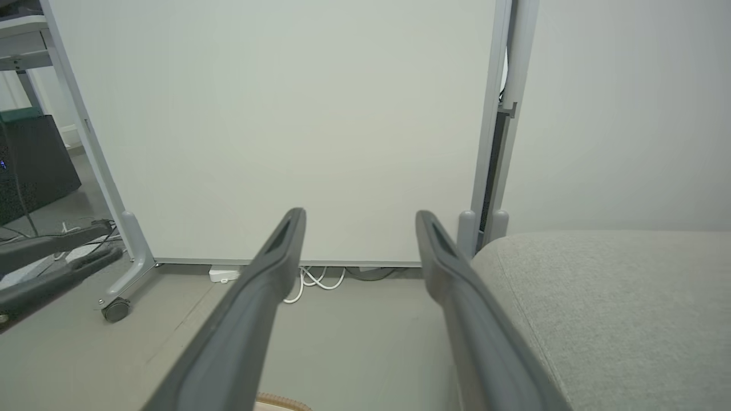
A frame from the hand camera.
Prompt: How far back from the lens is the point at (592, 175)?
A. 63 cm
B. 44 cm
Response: A.

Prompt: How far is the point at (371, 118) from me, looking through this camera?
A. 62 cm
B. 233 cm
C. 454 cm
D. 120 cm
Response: A.

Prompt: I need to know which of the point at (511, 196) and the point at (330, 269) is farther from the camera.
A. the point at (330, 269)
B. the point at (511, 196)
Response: A.

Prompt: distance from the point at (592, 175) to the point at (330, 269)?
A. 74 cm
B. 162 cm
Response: A.

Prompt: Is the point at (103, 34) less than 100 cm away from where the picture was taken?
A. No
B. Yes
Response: B.

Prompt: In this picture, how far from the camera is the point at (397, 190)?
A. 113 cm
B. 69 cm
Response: B.

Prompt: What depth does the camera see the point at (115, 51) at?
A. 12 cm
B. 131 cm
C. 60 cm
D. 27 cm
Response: C.

